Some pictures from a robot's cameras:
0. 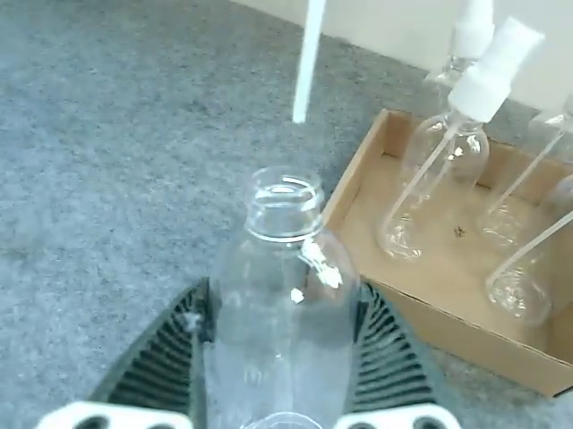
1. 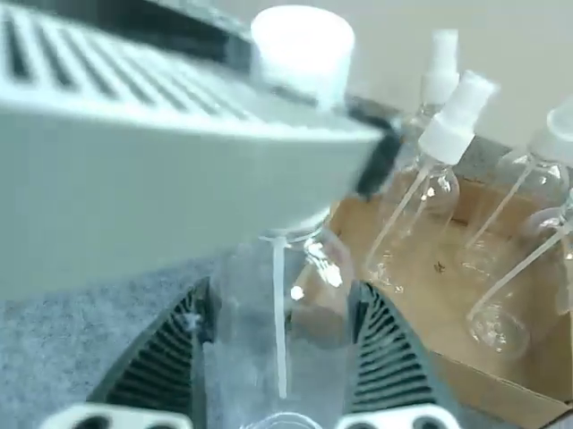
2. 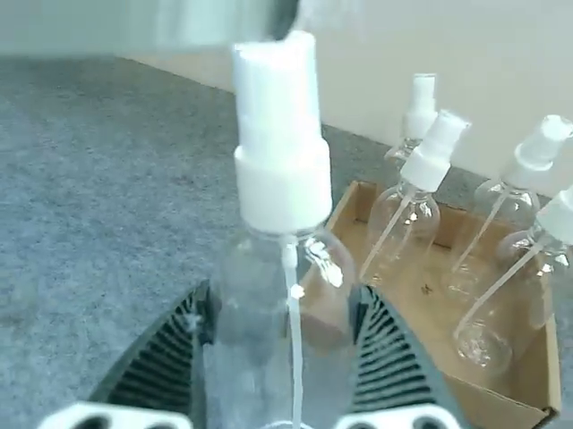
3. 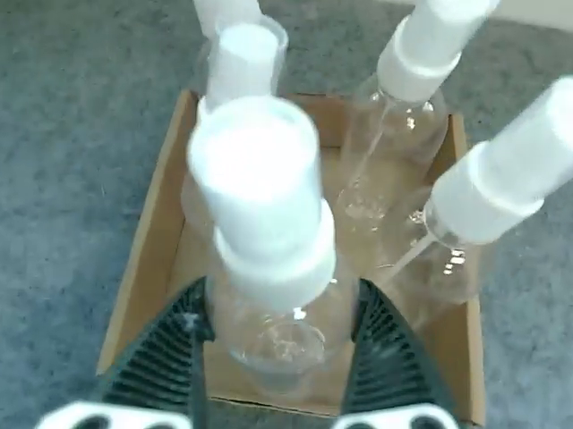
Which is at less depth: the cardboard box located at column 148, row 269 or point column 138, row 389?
Point column 138, row 389.

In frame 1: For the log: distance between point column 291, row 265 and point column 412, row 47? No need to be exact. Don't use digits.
Thirty-eight centimetres.

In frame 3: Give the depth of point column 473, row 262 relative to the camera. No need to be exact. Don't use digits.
Thirteen centimetres.

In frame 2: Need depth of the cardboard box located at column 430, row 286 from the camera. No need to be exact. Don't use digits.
Thirty-one centimetres.

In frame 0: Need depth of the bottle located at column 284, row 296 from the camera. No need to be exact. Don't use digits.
Eleven centimetres.

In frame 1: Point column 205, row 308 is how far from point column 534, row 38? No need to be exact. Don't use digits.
Thirty-nine centimetres.

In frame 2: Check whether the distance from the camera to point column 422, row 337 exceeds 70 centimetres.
No.

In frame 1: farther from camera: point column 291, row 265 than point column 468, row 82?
No.

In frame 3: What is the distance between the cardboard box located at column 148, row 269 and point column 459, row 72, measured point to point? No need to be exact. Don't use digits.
Twenty-four centimetres.

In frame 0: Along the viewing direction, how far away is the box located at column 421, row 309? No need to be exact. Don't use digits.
Twenty centimetres.

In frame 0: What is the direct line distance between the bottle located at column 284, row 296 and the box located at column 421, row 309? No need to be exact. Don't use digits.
Twelve centimetres.

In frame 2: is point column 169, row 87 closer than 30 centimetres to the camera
No.

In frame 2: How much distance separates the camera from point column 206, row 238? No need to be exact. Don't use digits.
Thirty-three centimetres.

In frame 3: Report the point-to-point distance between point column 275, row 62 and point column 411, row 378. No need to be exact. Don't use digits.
Eight centimetres.

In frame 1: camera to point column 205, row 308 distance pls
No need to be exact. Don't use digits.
Eleven centimetres.

